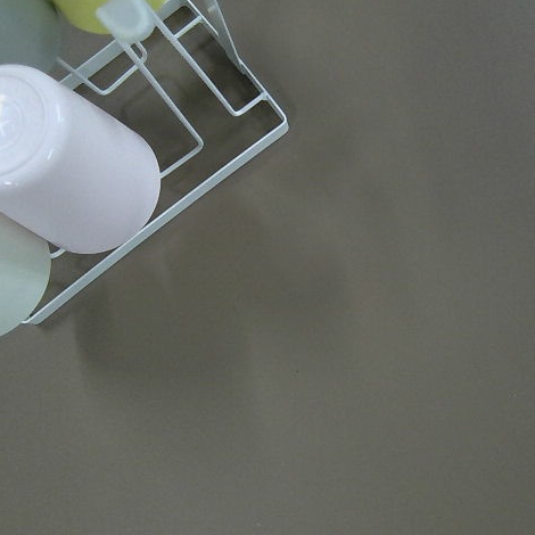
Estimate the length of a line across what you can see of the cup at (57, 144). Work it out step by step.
Actual size ≈ 6.2 cm
Endpoints: (11, 218), (86, 100)
Apparent size = √((86 - 11)² + (218 - 100)²) = 140 px
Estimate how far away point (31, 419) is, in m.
0.357
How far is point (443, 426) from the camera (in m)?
0.338
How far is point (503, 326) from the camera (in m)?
0.345
